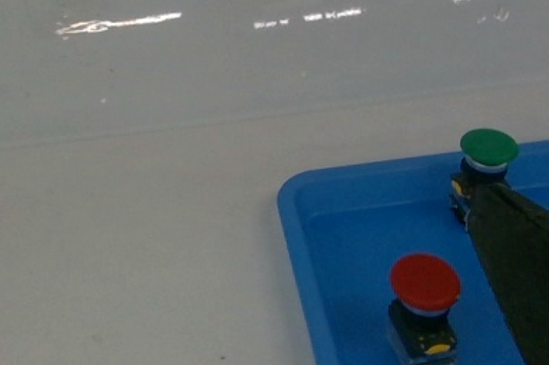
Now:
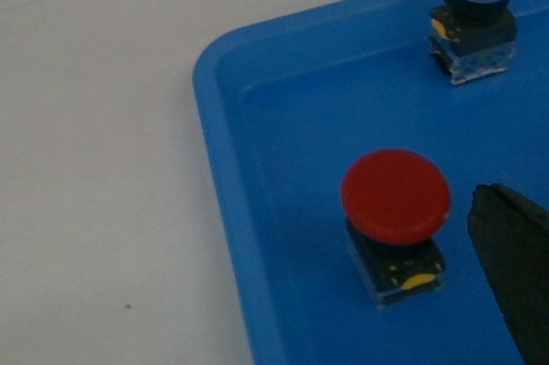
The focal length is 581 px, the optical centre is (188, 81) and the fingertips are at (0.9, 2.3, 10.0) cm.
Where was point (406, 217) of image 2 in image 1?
[431, 293]
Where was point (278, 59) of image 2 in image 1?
[339, 196]
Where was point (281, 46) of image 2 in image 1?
[342, 187]
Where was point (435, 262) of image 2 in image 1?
[449, 336]
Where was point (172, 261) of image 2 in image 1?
[256, 330]
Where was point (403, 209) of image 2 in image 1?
[431, 290]
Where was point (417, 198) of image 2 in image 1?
[439, 282]
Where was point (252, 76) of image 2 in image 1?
[320, 206]
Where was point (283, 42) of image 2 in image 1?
[343, 184]
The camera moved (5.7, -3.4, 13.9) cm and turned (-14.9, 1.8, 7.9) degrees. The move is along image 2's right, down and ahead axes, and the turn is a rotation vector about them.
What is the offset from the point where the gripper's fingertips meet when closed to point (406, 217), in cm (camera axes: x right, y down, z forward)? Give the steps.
Same point in image 1: (431, 293)
Lens distortion: small
Corrected for the turn = (431, 293) rotated by (14.9, -1.8, -7.9) degrees = (413, 101)
Parallax in y = 101 - 217 = -116 px
Pixels from centre = 101 - 81 = 20 px
Depth = (focal length * move down - pixels from centre * move ahead) / parallax = (581 * (-3.4) - 20 * 13.9) / (-116) = (-1975.4 - 278) / (-116) = -2253.4 / (-116) = 19.4 cm
Right of the camera = (x - centre x) * depth / focal length = (406 - 188) * 19.4 / 581 = 7.3 cm
Down from the camera = (y - centre y) * depth / focal length = (217 - 81) * 19.4 / 581 = 4.5 cm
From the fingertips = (right, down, depth) - fingertips = (7.3, 4.5, 19.4) - (0.9, 2.3, 10.0) = (6.4, 2.2, 9.4) cm
Between the fingers? no
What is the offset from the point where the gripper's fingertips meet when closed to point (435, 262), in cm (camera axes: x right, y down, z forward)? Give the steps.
Same point in image 1: (449, 336)
Lens distortion: small
Corrected for the turn = (449, 336) rotated by (14.9, -1.8, -7.9) degrees = (431, 136)
Parallax in y = 136 - 262 = -126 px
Pixels from centre = 136 - 81 = 55 px
Depth = (focal length * move down - pixels from centre * move ahead) / parallax = (581 * (-3.4) - 55 * 13.9) / (-126) = (-1975.4 - 764.5) / (-126) = -2739.9 / (-126) = 21.7 cm
Right of the camera = (x - centre x) * depth / focal length = (435 - 188) * 21.7 / 581 = 9.2 cm
Down from the camera = (y - centre y) * depth / focal length = (262 - 81) * 21.7 / 581 = 6.8 cm
From the fingertips = (right, down, depth) - fingertips = (9.2, 6.8, 21.7) - (0.9, 2.3, 10.0) = (8.3, 4.5, 11.7) cm
Between the fingers? no
